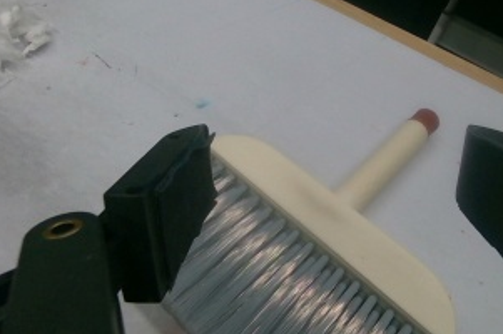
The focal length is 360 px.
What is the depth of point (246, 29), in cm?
37.2
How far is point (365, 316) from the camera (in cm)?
17.2
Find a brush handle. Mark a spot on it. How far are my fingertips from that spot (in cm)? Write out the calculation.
Where the fingertips would meet: at (335, 157), depth ≈ 11.2 cm
Brush handle: at (381, 166), depth ≈ 26.2 cm
Ahead = object depth − fingertip depth = 26.2 − 11.2 = 15.0 cm
Right of the fingertips ≈ 4.5 cm
Down from the fingertips ≈ 1.5 cm
Distance = √(ahead² + right² + down²) = √(15.0² + 4.5² + 1.5²) = 15.7 cm
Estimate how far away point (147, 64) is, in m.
0.288
